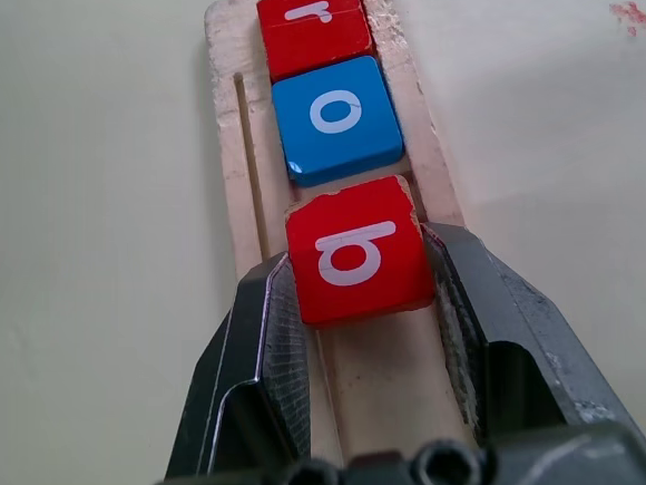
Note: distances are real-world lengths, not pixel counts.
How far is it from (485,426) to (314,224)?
5.2 centimetres

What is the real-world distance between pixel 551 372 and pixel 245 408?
0.137 ft

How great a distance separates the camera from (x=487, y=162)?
0.397 feet

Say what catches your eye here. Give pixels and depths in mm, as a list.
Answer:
- wooden tray (229, 133): 125 mm

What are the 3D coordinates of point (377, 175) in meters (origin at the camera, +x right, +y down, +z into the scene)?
(0.014, -0.018, 0.116)

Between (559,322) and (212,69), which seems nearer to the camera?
(559,322)

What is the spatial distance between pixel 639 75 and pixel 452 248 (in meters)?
0.10

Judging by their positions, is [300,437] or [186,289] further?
[186,289]

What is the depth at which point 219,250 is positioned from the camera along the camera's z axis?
0.12 metres

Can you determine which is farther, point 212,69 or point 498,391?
point 212,69

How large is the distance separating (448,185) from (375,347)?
4.5 cm

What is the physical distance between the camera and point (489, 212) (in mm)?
117

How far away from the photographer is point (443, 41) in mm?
133

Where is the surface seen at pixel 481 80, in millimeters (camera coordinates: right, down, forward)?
(47, -48, 128)

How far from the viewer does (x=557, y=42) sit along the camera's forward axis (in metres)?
0.13

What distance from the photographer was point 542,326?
62 mm

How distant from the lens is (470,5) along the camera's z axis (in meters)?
0.14

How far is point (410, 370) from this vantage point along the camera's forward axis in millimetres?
103
